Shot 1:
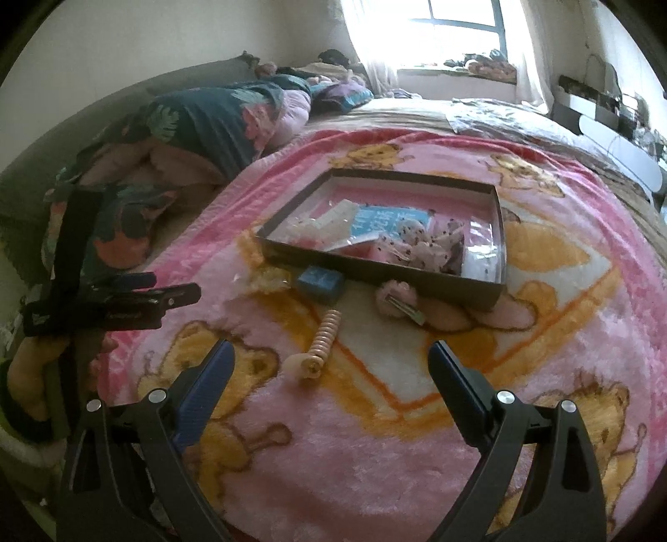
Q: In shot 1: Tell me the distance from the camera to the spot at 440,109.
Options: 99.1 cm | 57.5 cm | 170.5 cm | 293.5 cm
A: 99.1 cm
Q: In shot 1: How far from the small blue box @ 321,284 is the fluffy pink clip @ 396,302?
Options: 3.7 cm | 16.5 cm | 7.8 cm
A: 7.8 cm
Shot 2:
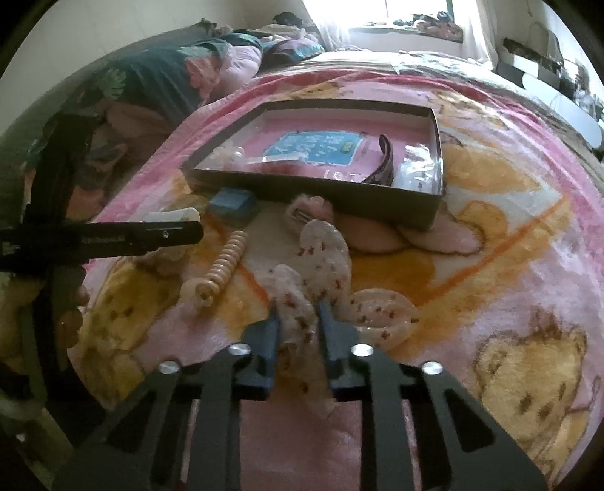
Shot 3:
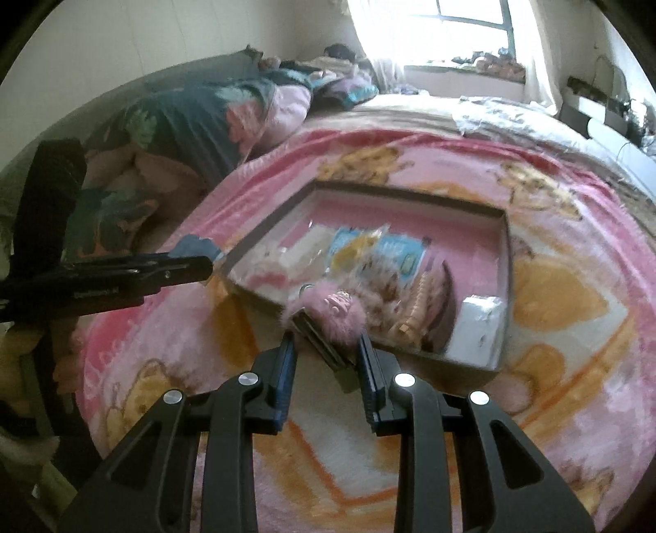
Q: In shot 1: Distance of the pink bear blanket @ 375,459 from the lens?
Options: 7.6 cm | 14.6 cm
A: 14.6 cm
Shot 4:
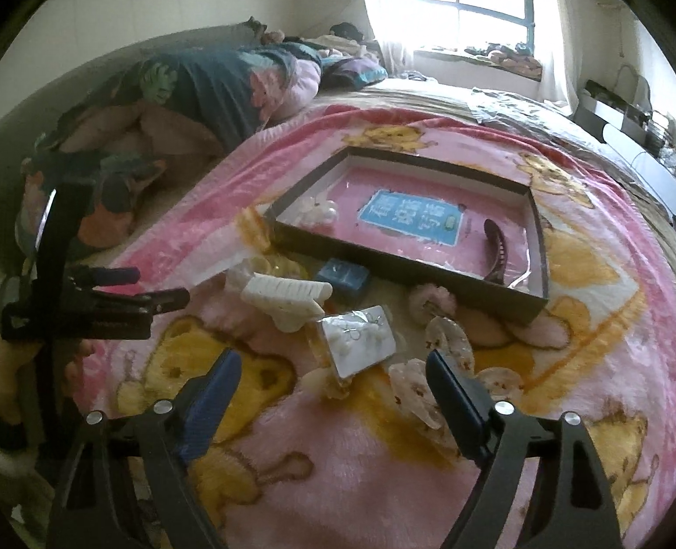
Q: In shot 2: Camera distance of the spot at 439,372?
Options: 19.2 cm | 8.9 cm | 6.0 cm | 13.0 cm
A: 6.0 cm
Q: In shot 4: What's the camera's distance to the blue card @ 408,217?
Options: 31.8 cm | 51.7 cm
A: 31.8 cm
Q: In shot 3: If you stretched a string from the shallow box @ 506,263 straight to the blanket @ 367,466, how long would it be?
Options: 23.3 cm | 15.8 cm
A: 23.3 cm
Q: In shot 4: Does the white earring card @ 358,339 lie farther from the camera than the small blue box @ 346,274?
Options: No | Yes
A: No
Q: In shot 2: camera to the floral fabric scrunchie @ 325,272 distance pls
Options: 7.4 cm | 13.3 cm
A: 13.3 cm
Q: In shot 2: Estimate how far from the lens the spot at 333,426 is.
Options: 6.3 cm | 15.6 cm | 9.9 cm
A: 9.9 cm
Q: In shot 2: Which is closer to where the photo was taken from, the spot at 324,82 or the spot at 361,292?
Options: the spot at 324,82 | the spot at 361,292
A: the spot at 361,292
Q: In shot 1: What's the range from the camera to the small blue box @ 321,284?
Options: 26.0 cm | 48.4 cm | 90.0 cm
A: 26.0 cm
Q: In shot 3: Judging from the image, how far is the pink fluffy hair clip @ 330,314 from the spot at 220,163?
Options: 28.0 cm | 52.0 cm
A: 52.0 cm
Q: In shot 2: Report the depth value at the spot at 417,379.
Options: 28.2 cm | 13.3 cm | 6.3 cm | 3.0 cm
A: 6.3 cm
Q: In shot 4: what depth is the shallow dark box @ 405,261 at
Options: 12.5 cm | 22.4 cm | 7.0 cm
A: 22.4 cm
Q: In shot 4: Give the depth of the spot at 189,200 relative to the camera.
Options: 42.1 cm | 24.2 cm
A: 42.1 cm
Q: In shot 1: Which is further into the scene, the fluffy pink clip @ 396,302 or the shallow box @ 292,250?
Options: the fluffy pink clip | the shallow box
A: the shallow box
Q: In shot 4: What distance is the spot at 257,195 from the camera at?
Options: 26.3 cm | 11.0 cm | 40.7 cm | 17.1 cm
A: 40.7 cm
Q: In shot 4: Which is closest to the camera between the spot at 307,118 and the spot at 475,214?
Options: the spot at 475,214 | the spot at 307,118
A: the spot at 475,214
